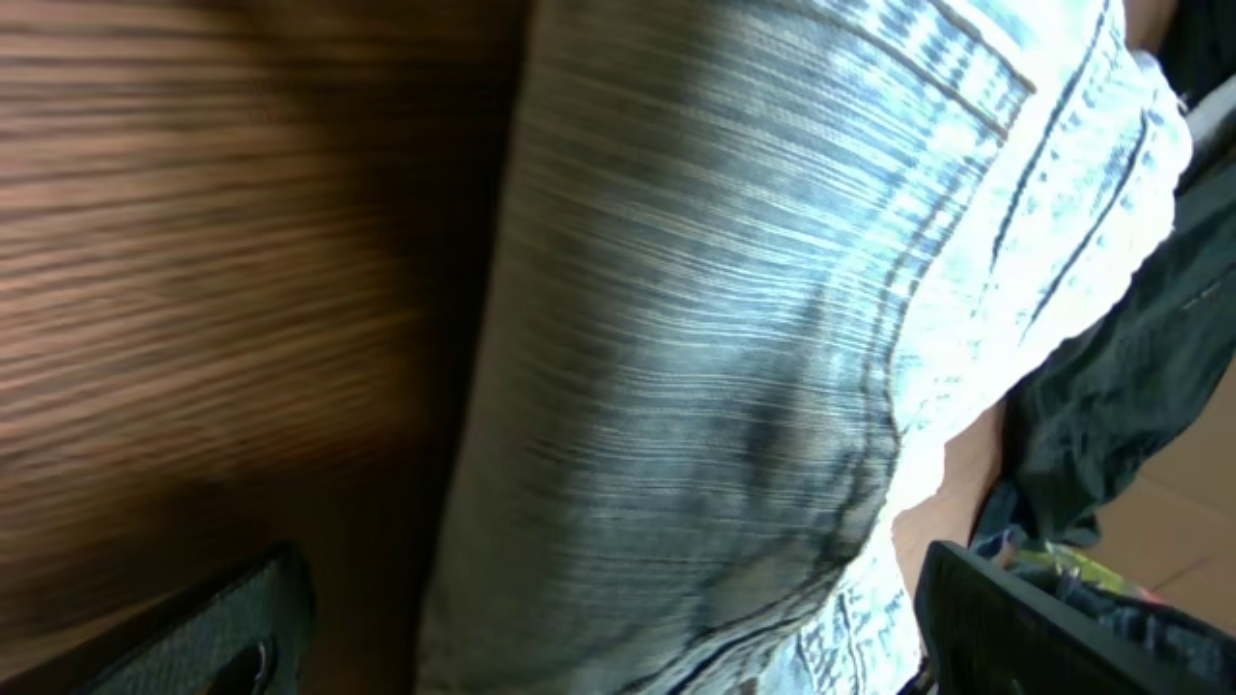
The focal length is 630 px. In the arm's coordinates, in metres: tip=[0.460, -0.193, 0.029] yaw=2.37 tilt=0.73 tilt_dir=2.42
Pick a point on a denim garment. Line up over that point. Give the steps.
Denim garment: pixel (817, 176)
Spot straight below the gripper: (614, 570)
Offset right in the picture ≈ 0.021 m
Offset up in the picture ≈ 0.058 m
Picture right, in the arm's axes = (cos(yaw), sin(yaw)) = (cos(2.37), sin(2.37)) = (-0.717, 0.697)
Picture up, in the arm's axes = (-sin(yaw), cos(yaw)) = (-0.697, -0.717)
Move = offset right × picture right + offset up × picture up = 0.021 × (-0.717, 0.697) + 0.058 × (-0.697, -0.717) = (-0.055, -0.027) m
New position = tip + move = (0.460, -0.193) + (-0.055, -0.027) = (0.405, -0.220) m
Distance to move = √((-0.055)² + (-0.027)²) = 0.061 m
Lined up to begin with (within 0.02 m)? 0.061 ≥ 0.02, so no
